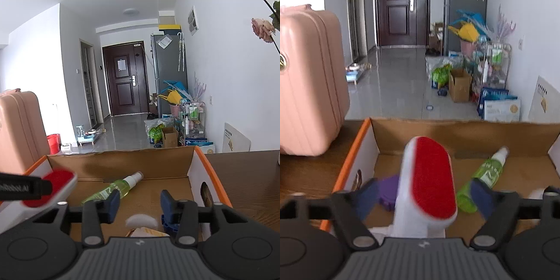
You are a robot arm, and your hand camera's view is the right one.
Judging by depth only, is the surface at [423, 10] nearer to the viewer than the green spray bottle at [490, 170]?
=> Nope
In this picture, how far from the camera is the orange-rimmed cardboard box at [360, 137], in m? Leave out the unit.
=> 0.26
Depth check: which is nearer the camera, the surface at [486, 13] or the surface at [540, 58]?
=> surface at [540, 58]
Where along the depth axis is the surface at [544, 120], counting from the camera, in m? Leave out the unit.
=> 1.11
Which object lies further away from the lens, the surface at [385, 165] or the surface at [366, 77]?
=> surface at [366, 77]
